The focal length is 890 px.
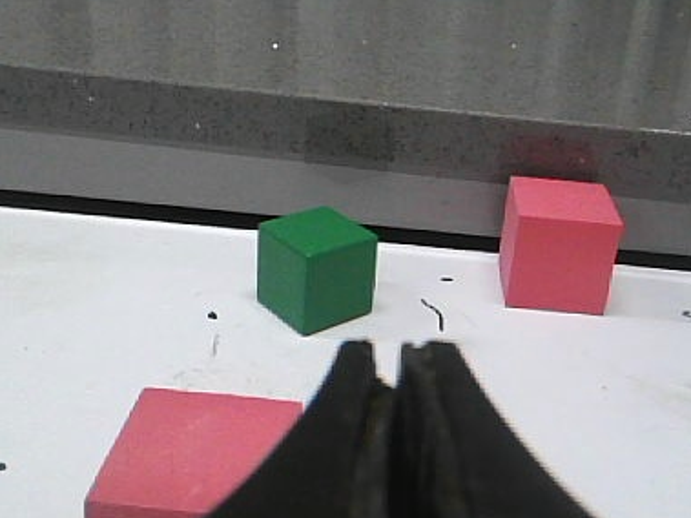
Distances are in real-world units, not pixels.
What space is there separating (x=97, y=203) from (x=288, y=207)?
128mm

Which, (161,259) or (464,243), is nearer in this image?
(161,259)

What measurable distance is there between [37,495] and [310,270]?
0.17 metres

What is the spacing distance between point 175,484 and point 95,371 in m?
0.17

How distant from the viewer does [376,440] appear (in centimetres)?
9.9

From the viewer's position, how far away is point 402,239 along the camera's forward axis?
1.977 ft

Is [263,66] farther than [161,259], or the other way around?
[263,66]

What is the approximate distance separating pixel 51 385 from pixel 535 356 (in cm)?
24.5

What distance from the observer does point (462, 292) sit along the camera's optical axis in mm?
542

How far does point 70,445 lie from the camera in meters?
0.40

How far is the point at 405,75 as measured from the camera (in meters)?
0.62

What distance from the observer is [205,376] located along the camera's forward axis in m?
0.45

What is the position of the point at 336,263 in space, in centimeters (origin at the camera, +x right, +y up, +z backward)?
(-0.5, -0.2, -48.1)

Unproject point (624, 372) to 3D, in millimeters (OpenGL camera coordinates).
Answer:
(149, -61, -475)

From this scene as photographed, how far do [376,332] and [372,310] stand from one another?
2.3cm

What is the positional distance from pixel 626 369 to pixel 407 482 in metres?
0.40

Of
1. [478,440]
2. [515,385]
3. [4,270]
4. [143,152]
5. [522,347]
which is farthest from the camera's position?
[143,152]

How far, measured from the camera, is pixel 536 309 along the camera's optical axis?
527 millimetres

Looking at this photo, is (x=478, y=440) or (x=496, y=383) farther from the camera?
(x=496, y=383)

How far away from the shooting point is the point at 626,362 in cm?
48.3

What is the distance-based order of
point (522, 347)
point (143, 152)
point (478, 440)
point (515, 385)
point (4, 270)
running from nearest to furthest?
point (478, 440) → point (515, 385) → point (522, 347) → point (4, 270) → point (143, 152)

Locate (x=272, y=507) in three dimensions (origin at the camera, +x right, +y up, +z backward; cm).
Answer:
(-0.6, -2.1, -7.9)

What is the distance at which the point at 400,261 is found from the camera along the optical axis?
0.57 meters
